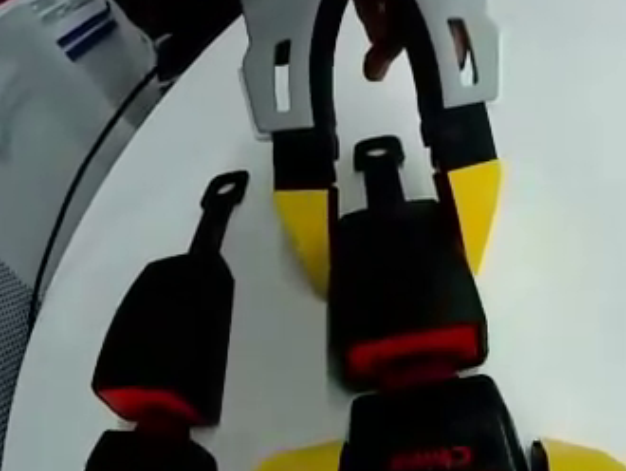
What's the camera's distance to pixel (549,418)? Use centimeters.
11
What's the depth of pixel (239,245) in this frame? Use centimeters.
21
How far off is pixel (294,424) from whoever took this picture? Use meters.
0.14
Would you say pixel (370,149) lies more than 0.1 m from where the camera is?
yes
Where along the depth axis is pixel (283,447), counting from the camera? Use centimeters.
13
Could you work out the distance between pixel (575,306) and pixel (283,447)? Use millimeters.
127
